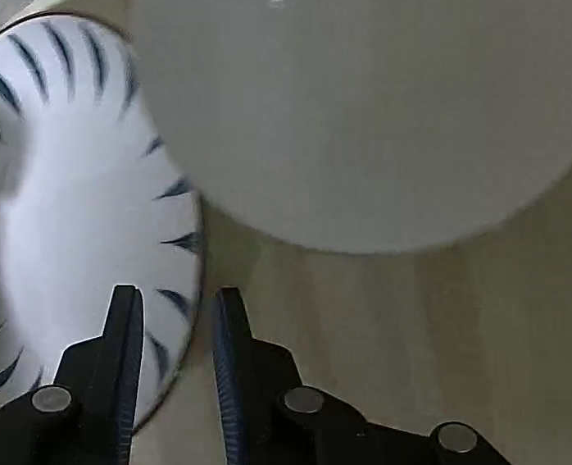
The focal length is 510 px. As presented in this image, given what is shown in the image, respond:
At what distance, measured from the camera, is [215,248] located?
0.166 m

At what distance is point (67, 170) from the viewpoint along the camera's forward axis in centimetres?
19.2

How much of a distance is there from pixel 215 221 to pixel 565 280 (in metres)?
0.110

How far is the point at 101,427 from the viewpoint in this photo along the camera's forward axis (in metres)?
0.074

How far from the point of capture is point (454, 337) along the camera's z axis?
0.136 metres

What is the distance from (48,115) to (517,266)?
18.7cm

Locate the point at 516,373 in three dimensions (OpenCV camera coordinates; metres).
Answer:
(0.067, 0.040, 0.129)

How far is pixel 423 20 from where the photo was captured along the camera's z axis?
5.30 inches

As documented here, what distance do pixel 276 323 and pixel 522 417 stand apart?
8.2 centimetres

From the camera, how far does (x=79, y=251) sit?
19.0 centimetres

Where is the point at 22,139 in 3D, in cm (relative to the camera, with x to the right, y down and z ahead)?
(-11.8, -4.1, 20.3)

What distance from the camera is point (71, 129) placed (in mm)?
190

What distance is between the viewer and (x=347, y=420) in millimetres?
79

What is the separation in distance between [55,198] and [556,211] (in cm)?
18.4

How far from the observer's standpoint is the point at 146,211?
0.176 metres

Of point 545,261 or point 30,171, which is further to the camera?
point 30,171

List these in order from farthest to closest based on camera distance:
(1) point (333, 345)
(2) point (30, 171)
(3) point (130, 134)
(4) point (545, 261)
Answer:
(2) point (30, 171) → (3) point (130, 134) → (1) point (333, 345) → (4) point (545, 261)

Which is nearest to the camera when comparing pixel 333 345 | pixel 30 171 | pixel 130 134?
pixel 333 345

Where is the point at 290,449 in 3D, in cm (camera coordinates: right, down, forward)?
(0.2, 3.5, 7.7)

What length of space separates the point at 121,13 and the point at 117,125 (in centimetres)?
4.5

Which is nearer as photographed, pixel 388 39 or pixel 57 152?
pixel 388 39

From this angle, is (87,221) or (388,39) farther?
(87,221)

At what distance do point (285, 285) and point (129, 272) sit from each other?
6.1 centimetres
